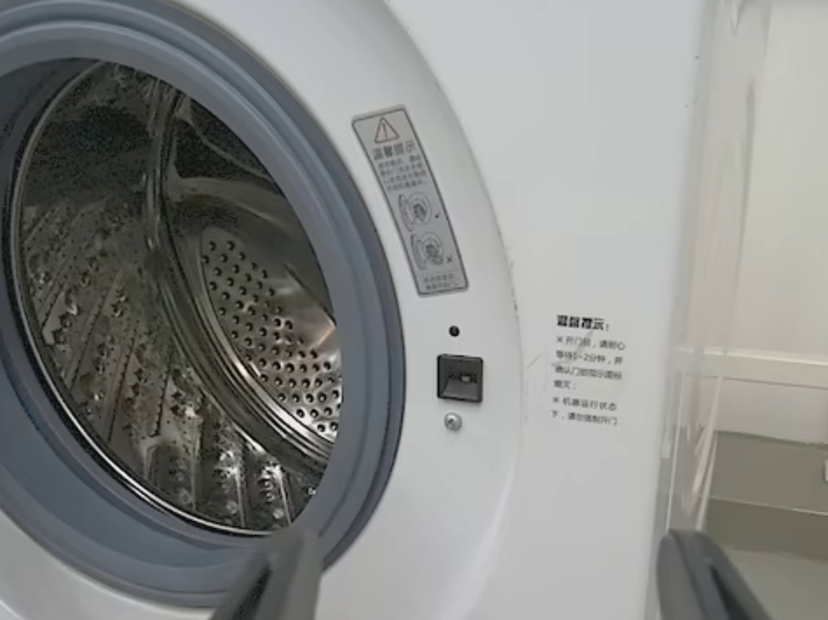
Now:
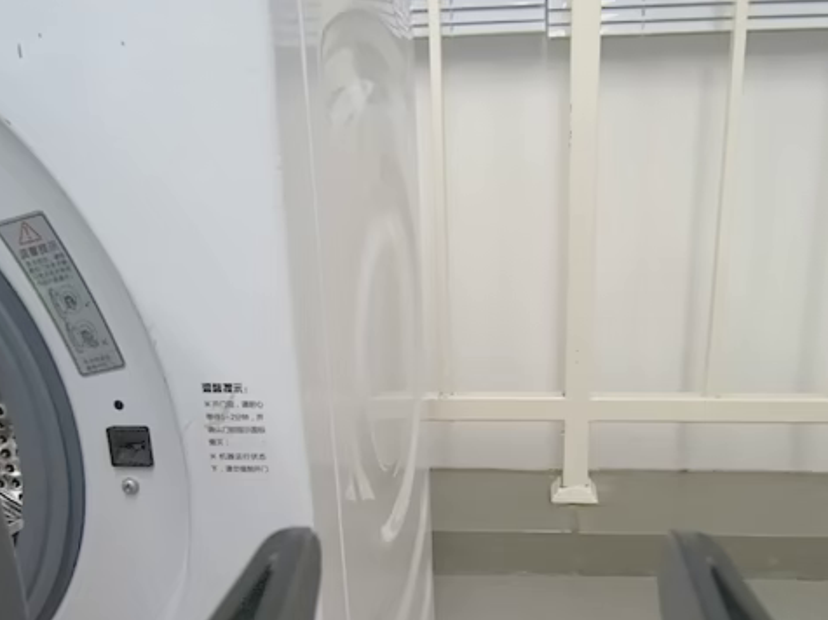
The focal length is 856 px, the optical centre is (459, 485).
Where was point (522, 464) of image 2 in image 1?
[795, 434]
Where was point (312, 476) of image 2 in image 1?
[661, 432]
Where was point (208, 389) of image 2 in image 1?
[563, 322]
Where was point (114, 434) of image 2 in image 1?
[444, 363]
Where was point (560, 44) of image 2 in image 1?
out of view
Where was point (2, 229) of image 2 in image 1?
[358, 124]
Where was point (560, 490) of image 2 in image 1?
out of view
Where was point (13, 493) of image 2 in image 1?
[329, 415]
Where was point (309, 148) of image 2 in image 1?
[719, 42]
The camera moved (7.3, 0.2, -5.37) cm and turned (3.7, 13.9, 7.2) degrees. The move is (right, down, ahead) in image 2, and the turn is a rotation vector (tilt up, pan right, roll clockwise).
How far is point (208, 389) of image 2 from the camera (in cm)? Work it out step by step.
In image 1: (563, 322)
Lens distortion: small
Corrected for the turn = (563, 322) rotated by (-3.7, -13.9, -7.2) degrees = (337, 380)
Shift in x = 337 - 208 = 129 px
Pixels from centre = 337 - 459 = -122 px
Depth = (focal length * move right - pixels from centre * move ahead) / shift = (856 * 7.3 - (-122) * (-5.37)) / 129 = (6248.8 - 655.14) / 129 = 5593.66 / 129 = 43.4 cm
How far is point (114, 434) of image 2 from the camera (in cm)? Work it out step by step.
In image 1: (444, 363)
Lens distortion: small
Corrected for the turn = (444, 363) rotated by (-3.7, -13.9, -7.2) degrees = (220, 432)
Shift in x = 220 - 114 = 106 px
Pixels from centre = 220 - 459 = -239 px
Depth = (focal length * move right - pixels from centre * move ahead) / shift = (856 * 7.3 - (-239) * (-5.37)) / 106 = (6248.8 - 1283.43) / 106 = 4965.37 / 106 = 46.8 cm
